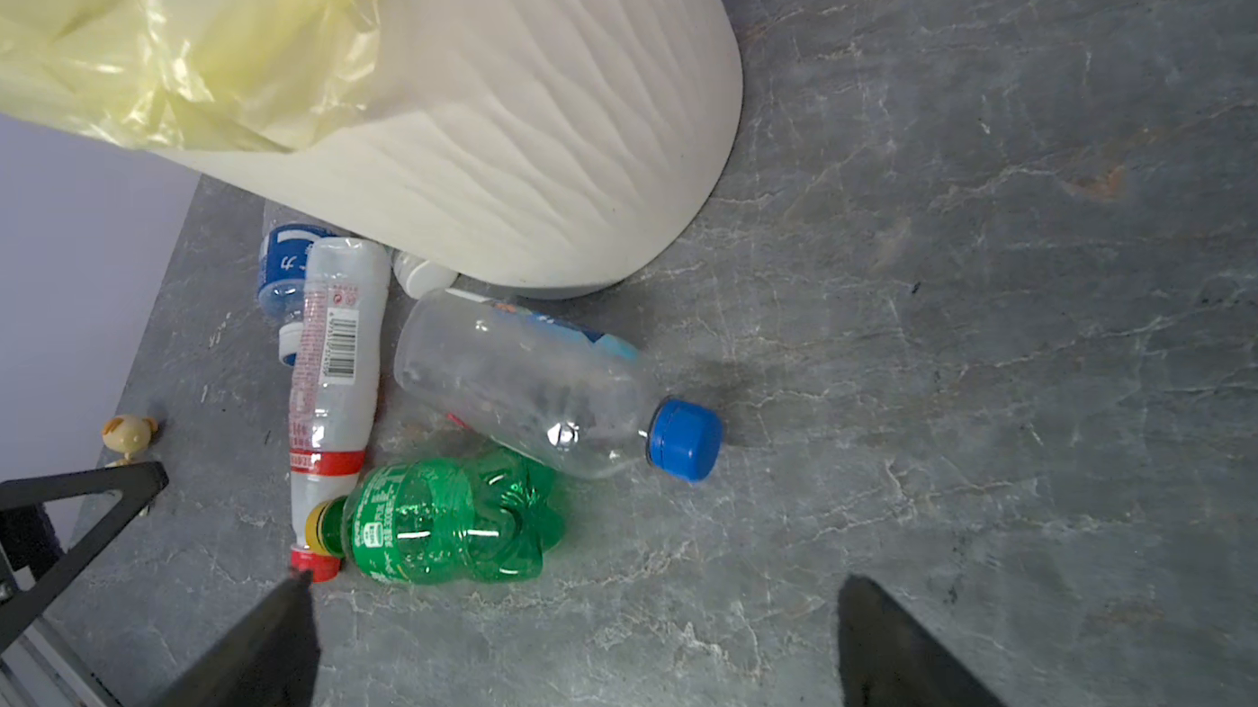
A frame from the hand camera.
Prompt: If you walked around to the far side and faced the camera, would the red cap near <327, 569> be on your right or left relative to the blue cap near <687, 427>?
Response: right

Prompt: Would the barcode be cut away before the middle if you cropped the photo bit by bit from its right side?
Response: no

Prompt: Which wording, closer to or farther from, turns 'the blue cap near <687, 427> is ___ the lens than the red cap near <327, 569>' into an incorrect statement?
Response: farther from

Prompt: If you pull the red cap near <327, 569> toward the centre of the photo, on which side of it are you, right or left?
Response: right

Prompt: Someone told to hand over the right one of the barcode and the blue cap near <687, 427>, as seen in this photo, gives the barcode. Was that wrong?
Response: yes

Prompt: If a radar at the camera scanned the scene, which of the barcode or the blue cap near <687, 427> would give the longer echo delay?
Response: the barcode

